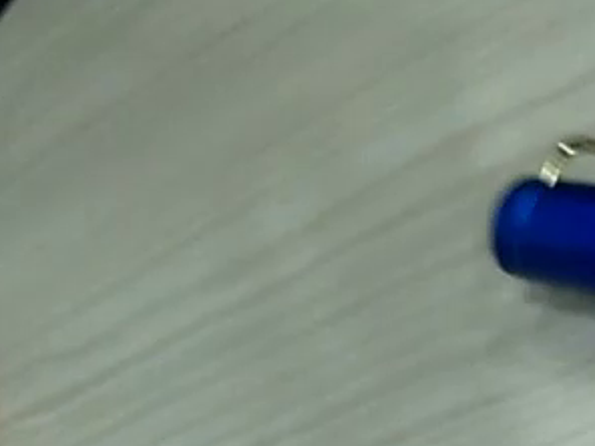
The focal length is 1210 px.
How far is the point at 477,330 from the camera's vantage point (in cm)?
14.4

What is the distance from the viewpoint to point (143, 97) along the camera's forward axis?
0.754 ft

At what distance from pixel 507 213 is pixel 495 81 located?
0.036 m

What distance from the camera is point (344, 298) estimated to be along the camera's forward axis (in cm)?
16.2

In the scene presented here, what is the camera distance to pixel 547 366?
134mm

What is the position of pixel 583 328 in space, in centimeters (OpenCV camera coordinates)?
(3.3, 1.2, 13.4)

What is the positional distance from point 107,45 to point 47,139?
2.4cm

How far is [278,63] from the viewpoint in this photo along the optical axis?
20.6cm

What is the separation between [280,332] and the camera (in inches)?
6.58

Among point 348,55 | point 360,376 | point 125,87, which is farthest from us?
point 125,87

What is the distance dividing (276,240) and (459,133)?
3.2 centimetres

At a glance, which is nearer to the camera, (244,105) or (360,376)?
(360,376)

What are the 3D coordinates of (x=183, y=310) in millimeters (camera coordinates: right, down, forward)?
(-18, 13, 184)

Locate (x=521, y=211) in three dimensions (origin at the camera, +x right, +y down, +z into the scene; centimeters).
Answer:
(2.5, -0.1, 13.4)

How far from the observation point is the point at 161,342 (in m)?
0.184

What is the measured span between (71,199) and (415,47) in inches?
3.12

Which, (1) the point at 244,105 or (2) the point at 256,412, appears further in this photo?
(1) the point at 244,105

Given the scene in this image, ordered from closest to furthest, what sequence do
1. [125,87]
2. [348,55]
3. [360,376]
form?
[360,376] → [348,55] → [125,87]

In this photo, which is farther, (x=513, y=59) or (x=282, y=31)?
(x=282, y=31)

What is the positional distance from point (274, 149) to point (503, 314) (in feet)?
0.201

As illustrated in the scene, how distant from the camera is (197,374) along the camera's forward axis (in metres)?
0.174

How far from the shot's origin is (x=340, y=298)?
0.163m

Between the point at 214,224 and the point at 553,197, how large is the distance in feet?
0.239
